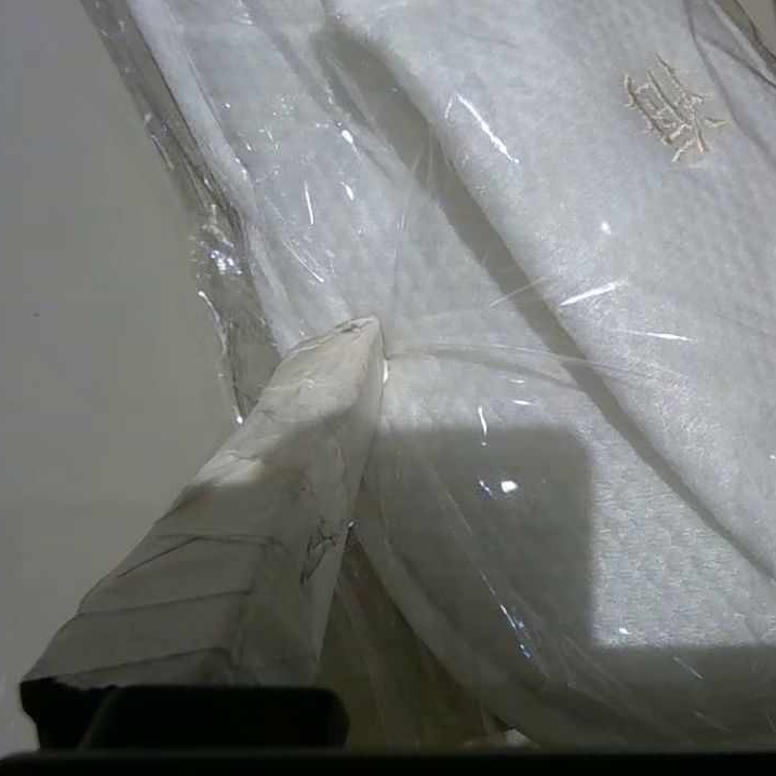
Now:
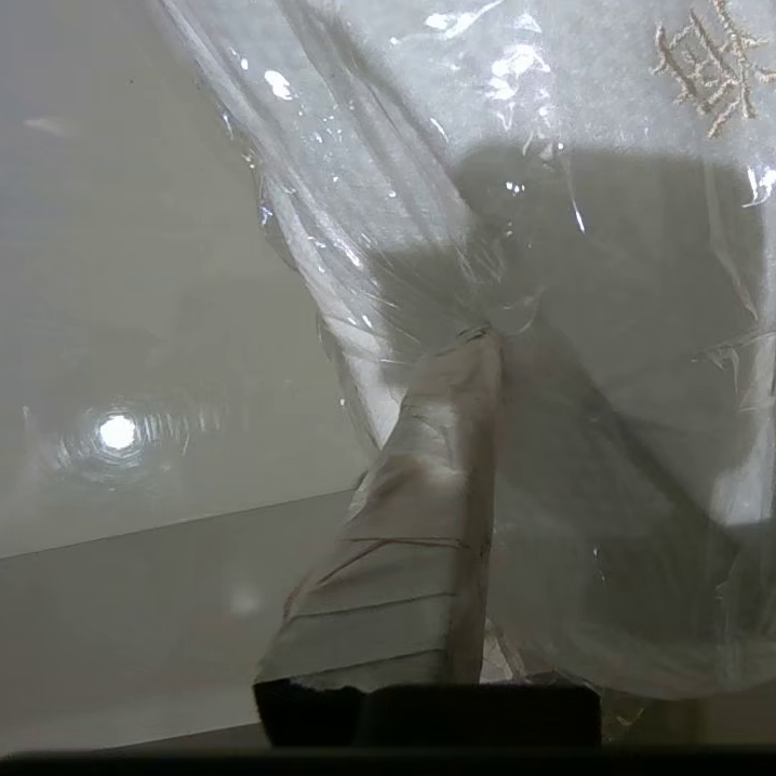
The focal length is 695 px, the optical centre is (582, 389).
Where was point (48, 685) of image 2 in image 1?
out of view
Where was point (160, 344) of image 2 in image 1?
out of view
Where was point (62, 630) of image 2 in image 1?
out of view
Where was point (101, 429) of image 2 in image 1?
out of view
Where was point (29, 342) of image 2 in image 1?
out of view
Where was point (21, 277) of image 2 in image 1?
out of view
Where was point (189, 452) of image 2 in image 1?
out of view
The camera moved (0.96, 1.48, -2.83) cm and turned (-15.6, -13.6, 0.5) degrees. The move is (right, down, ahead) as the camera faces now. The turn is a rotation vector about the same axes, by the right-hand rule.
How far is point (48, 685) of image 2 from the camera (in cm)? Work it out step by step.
In image 1: out of view, so can't triangulate
Depth by eye ≈ 39.5 cm
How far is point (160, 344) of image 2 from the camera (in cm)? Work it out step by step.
In image 1: out of view, so can't triangulate
Depth by eye ≈ 34.0 cm
